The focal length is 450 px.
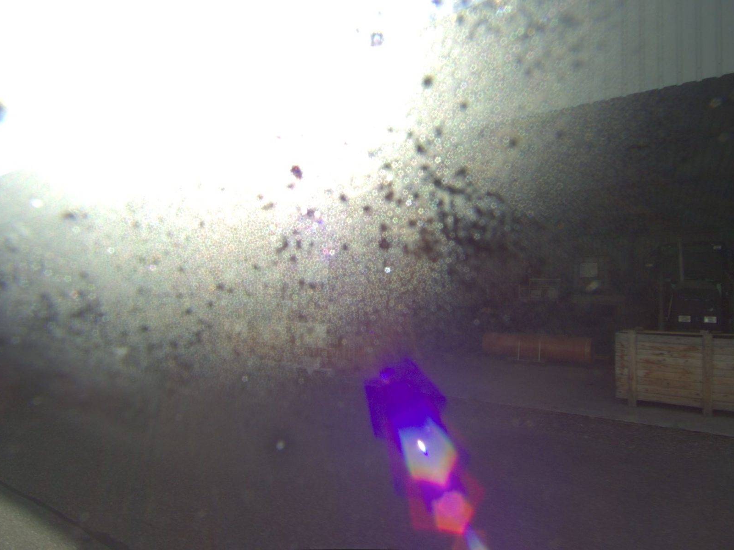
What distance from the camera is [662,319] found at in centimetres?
832

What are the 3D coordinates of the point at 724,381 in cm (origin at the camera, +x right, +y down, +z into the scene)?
(439, 126, 572)

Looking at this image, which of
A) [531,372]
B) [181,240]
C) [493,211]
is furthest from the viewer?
[493,211]

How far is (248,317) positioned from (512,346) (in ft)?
19.7

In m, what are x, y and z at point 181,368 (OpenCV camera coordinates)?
(-3.67, 1.78, 8.75)

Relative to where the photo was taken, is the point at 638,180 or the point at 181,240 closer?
the point at 181,240

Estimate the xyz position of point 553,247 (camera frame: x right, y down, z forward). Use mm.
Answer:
(7962, -1123, 19685)

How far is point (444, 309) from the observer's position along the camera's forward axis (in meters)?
12.1

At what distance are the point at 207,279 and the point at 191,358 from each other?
1.77 metres

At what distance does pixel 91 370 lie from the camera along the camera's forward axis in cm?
844

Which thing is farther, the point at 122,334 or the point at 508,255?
the point at 508,255

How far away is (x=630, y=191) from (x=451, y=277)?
9.30 m

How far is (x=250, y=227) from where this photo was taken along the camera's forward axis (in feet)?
30.1

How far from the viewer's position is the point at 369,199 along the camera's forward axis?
1630 cm

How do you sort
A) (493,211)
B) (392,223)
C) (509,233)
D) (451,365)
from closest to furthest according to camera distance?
1. (451,365)
2. (493,211)
3. (509,233)
4. (392,223)

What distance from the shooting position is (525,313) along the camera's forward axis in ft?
45.1

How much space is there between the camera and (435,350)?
1209 cm

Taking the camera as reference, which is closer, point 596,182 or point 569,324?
point 569,324

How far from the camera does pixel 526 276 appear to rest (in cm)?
2016

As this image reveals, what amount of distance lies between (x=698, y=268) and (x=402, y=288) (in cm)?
1445

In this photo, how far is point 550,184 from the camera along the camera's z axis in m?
13.7

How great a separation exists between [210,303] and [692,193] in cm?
1395

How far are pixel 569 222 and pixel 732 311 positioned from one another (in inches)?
329
